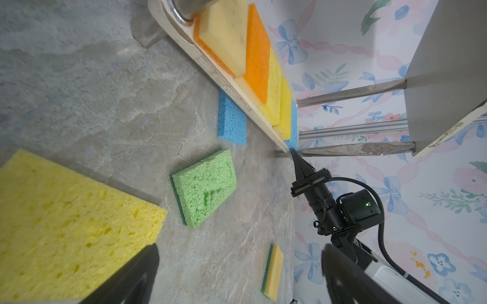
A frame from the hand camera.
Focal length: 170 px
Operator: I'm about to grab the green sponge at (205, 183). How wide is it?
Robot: 7 cm.
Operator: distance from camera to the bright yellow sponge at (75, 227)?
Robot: 12 cm.
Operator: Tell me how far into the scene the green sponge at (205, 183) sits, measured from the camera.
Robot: 24 cm.
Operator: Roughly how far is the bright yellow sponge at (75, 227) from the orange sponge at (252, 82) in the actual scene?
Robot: 23 cm.
